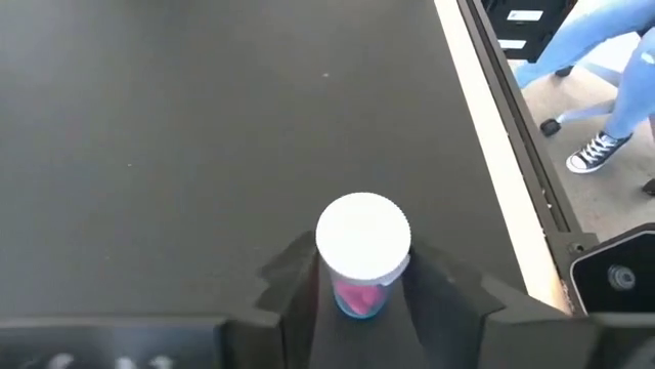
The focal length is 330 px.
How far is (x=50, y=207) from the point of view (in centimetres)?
16.0

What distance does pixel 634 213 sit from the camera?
3.527 ft

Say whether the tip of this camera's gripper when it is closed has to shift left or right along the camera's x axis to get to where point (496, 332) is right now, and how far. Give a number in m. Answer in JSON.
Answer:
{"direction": "right", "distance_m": 0.017}

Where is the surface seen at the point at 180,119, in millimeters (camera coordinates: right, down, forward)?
(-87, -40, 191)

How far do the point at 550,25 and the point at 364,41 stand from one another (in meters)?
0.375

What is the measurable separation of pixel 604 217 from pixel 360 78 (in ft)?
4.010

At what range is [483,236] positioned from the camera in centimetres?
16.1

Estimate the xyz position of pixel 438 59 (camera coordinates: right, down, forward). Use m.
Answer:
(0.075, -0.089, 0.229)

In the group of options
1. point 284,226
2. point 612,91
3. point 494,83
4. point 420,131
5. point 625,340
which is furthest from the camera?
point 612,91

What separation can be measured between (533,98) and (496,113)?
4.464ft

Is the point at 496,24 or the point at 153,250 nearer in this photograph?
the point at 153,250

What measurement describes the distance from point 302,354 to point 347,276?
22 millimetres

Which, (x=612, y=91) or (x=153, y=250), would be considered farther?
(x=612, y=91)

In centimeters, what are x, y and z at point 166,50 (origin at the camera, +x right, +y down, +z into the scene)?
(-11.1, -9.3, 22.2)

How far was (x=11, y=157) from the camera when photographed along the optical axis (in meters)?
0.174

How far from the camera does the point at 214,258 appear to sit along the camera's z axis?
0.150m

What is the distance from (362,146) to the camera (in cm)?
18.7

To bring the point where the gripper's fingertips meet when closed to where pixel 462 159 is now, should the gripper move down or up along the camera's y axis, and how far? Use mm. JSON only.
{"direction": "up", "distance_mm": 35}

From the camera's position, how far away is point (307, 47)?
0.755 ft

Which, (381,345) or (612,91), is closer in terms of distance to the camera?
(381,345)

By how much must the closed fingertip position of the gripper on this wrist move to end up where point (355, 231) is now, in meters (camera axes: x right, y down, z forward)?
(-0.003, -0.007, -0.016)

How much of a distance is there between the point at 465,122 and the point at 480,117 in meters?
0.011

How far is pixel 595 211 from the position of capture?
1070mm

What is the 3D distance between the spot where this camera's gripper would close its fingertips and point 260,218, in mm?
68

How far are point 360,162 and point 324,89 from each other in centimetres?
5.9

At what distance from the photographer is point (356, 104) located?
0.668 feet

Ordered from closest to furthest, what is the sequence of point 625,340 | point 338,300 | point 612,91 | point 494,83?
point 625,340, point 338,300, point 494,83, point 612,91
